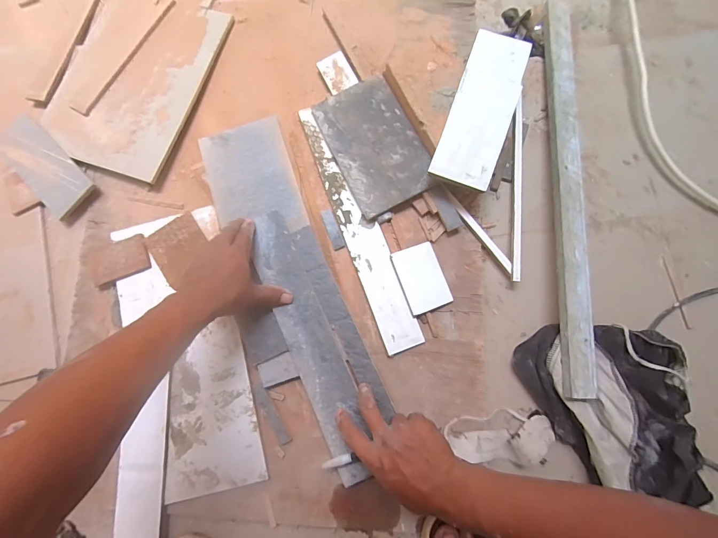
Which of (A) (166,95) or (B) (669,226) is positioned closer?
(B) (669,226)

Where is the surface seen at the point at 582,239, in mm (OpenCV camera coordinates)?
(296, -39, 466)

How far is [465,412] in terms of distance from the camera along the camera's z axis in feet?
1.591

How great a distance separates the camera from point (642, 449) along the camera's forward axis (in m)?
0.408

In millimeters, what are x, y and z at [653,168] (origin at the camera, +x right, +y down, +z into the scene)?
(441, -150, 527)

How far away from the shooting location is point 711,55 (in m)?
0.549

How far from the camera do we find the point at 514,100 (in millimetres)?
481

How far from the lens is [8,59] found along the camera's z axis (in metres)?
0.622

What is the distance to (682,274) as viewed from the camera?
1.643 feet

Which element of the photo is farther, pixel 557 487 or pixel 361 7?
pixel 361 7

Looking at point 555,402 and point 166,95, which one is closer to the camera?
point 555,402

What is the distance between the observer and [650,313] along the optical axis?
488mm

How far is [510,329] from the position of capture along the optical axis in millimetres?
509

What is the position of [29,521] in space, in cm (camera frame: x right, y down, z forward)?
(-18.8, 14.5, 20.1)

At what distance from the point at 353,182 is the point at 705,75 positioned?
571mm

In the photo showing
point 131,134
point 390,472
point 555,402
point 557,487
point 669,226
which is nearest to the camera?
point 557,487

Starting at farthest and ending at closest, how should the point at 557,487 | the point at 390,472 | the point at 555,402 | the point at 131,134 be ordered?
the point at 131,134 → the point at 555,402 → the point at 390,472 → the point at 557,487

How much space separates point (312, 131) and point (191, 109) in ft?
0.669

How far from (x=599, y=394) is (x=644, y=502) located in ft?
0.604

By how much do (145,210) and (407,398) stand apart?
1.626 ft

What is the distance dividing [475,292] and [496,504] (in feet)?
0.878

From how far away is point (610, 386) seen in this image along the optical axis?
428 mm

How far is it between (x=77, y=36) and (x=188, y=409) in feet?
2.251
